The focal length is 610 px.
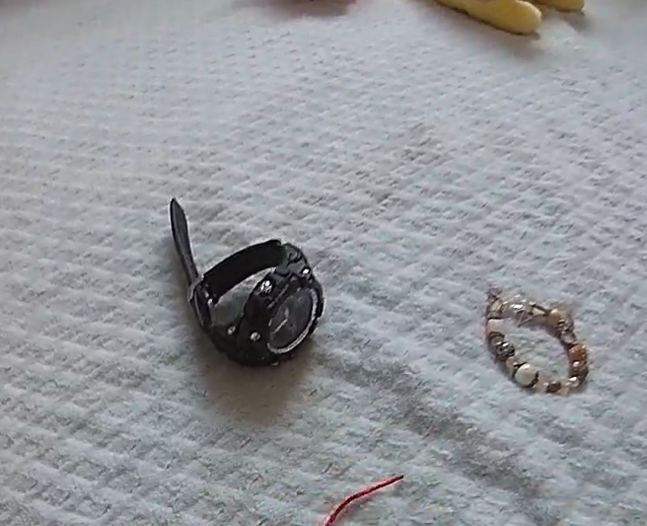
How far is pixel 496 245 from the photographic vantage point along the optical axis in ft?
1.31

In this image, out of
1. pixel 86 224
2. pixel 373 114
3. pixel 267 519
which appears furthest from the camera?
pixel 373 114

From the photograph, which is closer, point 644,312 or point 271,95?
point 644,312

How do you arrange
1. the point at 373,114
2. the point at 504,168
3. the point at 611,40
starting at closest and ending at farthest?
the point at 504,168
the point at 373,114
the point at 611,40

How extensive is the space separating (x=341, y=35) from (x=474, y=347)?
39.9 centimetres

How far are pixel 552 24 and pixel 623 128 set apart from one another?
0.802ft

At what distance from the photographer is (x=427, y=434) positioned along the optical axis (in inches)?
11.49

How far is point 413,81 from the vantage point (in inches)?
21.01

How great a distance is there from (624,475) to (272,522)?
0.18m

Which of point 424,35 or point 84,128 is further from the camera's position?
point 424,35

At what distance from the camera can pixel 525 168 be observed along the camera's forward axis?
1.503 ft

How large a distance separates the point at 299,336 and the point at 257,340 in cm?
3.5

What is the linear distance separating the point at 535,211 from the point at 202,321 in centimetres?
25.1

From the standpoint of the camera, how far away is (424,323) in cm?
34.4

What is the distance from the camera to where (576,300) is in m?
0.36

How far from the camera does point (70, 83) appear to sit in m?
0.54

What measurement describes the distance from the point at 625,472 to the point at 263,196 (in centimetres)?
28.5

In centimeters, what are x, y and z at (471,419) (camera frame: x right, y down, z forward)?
(7.5, 7.8, 29.1)

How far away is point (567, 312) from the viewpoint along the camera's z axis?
1.168 feet

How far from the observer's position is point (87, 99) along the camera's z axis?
0.52 m

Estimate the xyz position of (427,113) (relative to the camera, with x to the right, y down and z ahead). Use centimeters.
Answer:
(8.4, -12.8, 49.6)

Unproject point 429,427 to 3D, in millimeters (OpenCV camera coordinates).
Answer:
(54, 82, 293)

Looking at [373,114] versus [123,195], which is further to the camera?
[373,114]
